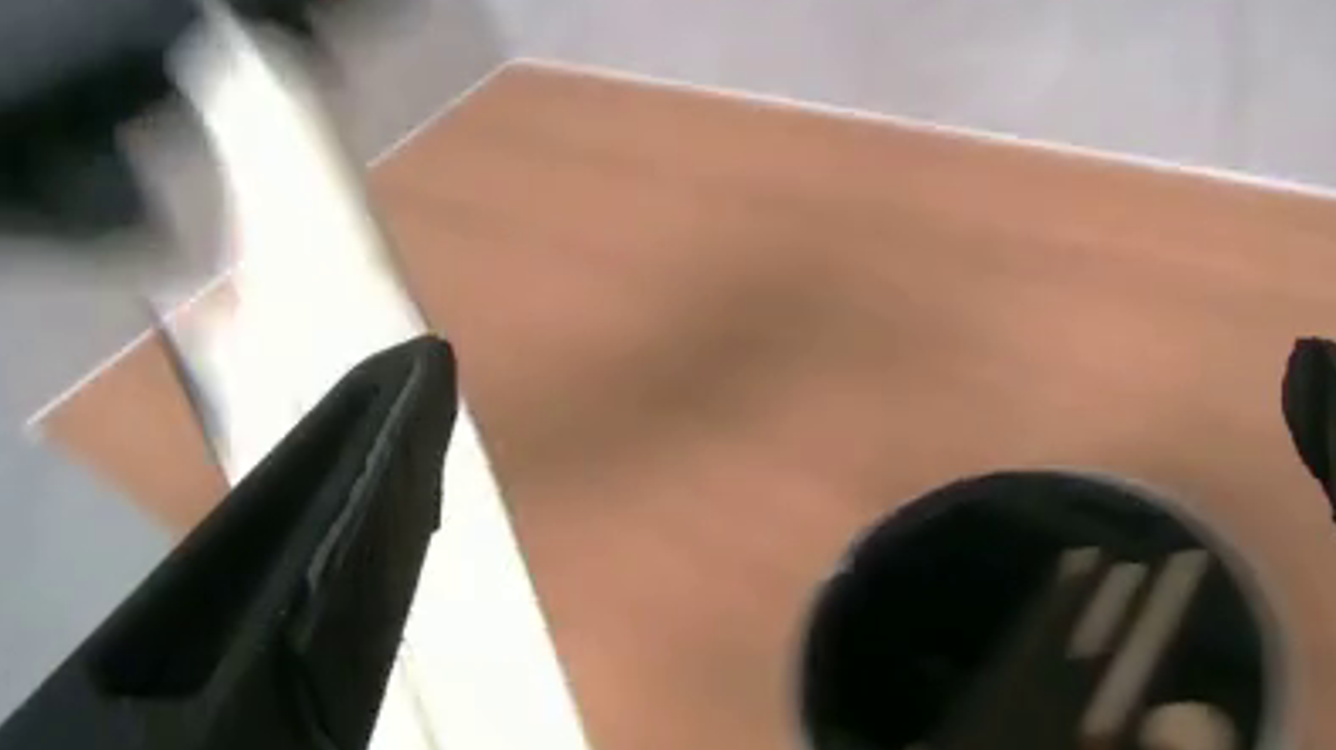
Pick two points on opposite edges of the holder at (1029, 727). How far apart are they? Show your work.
Physical size ≈ 14.1 cm
Edge pixels: (801, 727), (1290, 727)
Size in the image = 1290 − 801 = 489 px
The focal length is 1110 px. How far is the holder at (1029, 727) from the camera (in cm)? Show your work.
Depth = focal length × physical size / size in the image = 1110 × 14.1 / 489 = 32.0 cm
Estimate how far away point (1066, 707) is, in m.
0.33
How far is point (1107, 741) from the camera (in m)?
0.32
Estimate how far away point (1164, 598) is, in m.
0.34
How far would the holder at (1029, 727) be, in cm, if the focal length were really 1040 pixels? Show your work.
Depth = focal length × physical size / size in the image = 1040 × 14.1 / 489 = 30.0 cm
